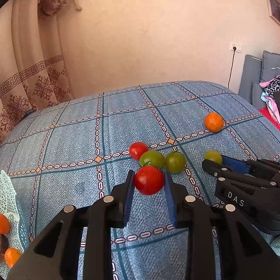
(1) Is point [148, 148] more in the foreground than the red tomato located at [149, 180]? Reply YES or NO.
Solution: NO
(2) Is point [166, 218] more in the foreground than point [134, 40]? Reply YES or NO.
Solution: YES
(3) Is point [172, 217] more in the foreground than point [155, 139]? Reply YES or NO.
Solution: YES
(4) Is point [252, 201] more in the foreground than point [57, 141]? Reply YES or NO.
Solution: YES
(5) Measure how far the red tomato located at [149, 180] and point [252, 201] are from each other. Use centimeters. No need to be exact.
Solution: 9
